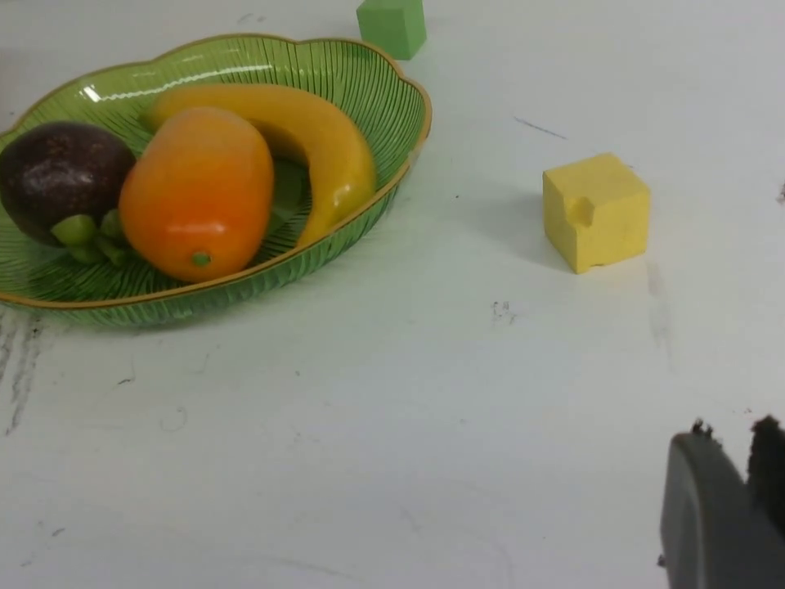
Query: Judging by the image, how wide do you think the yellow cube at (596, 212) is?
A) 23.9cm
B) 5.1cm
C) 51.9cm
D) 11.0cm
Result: B
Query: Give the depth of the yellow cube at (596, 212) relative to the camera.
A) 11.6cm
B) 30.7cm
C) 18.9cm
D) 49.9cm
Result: B
